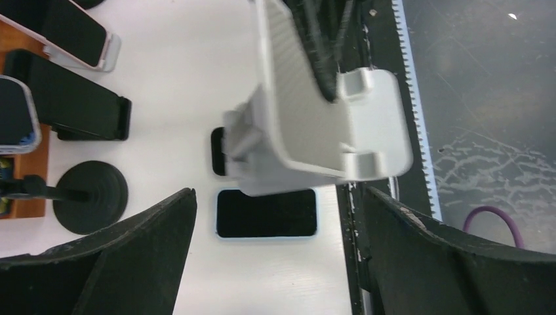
if the hand moves 60 cm straight ahead, does it still fall short of the phone at pixel x=54, y=21
=> nope
if the hand moves 6 cm straight ahead, does it still fall short of the stand at pixel x=87, y=195
=> yep
Checking alignment with the stand at pixel x=87, y=195: does the arm go left or right?
=> left
Left or right of the gripper: the phone at pixel x=54, y=21?
=> left
